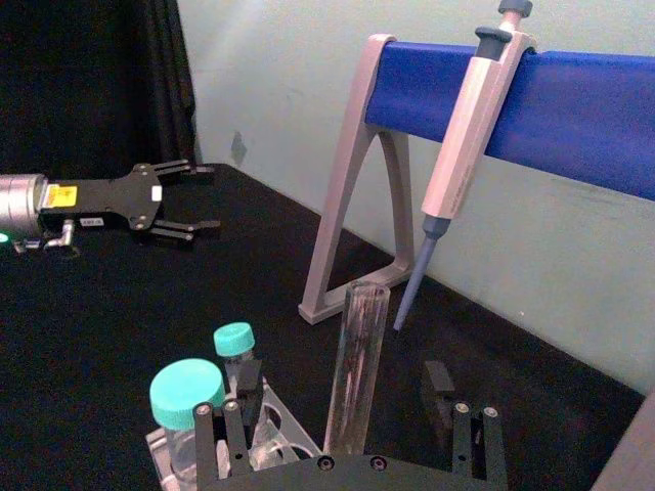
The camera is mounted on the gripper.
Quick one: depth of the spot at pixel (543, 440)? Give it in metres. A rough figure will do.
0.31 metres.
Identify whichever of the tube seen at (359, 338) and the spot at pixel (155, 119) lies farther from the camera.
The spot at pixel (155, 119) is more distant.
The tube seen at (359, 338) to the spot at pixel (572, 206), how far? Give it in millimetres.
Estimated: 291 millimetres.
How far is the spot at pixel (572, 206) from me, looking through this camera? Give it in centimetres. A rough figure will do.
About 36 centimetres.
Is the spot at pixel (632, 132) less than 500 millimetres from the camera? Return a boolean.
True
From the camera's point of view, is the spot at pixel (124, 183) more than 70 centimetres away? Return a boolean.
False
